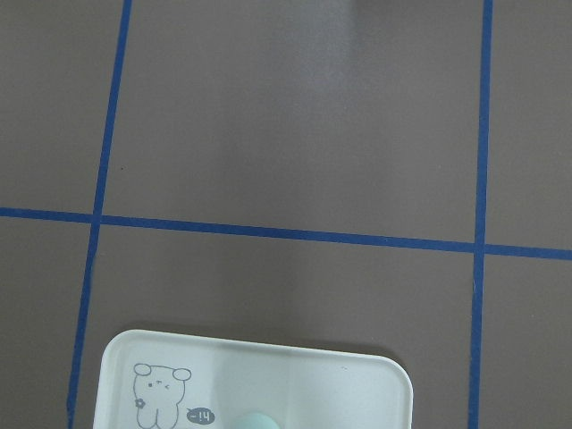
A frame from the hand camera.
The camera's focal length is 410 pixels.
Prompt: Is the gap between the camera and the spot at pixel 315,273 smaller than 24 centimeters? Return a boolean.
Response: False

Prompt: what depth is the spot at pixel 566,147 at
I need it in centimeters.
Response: Maybe 42.2 centimeters.

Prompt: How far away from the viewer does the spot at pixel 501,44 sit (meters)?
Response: It's roughly 0.438 meters from the lens.

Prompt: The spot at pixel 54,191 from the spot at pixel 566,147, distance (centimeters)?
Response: About 54.5 centimeters.

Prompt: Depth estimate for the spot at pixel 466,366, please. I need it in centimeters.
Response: Somewhere near 40.6 centimeters.

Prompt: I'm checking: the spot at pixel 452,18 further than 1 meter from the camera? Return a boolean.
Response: False

